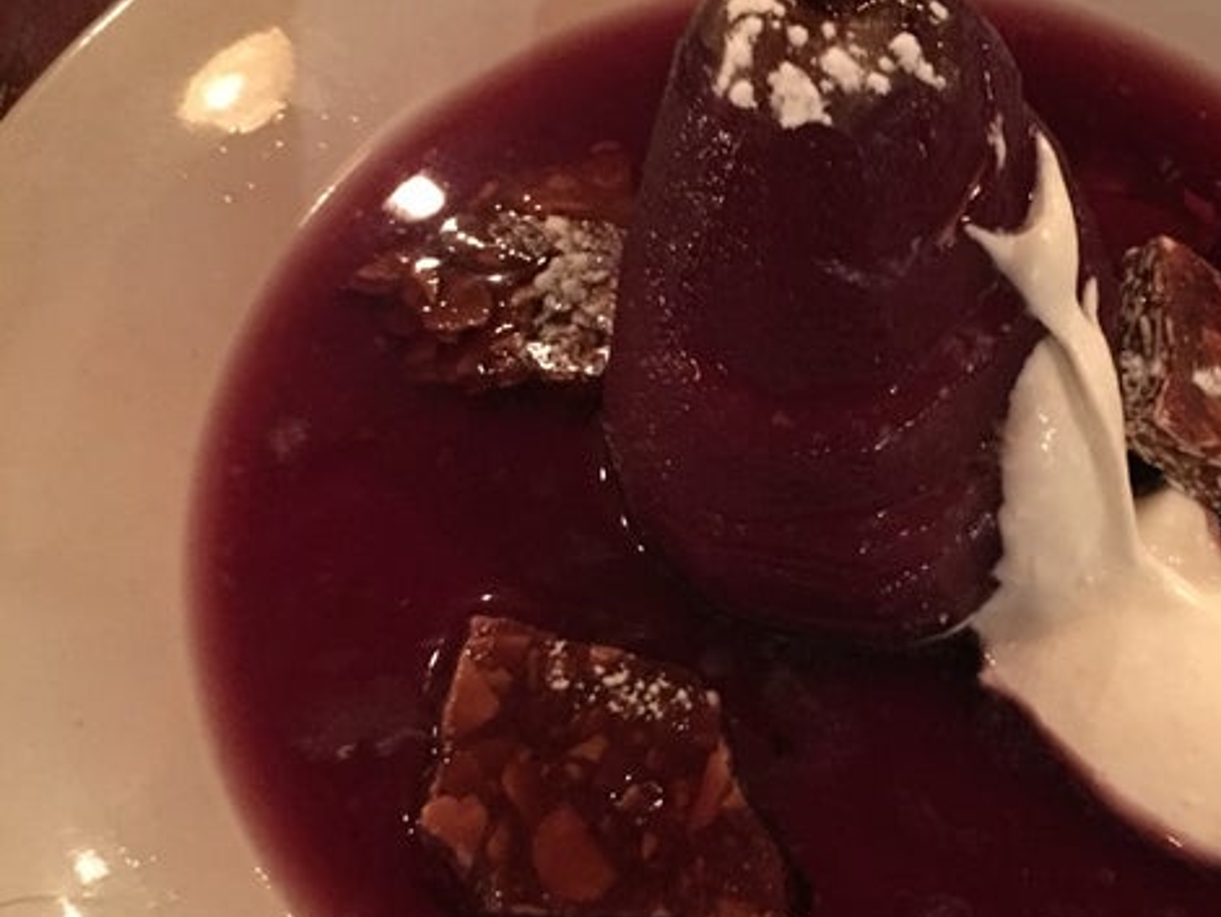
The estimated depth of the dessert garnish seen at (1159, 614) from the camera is 14 in.
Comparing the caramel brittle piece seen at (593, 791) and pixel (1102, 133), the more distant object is pixel (1102, 133).
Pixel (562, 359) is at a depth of 15 in.
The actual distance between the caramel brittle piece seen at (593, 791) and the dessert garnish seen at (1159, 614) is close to 3 in.
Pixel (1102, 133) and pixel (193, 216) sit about 5 in from each other.
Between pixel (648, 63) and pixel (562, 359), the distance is 2 in.
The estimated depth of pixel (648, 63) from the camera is 16 in.
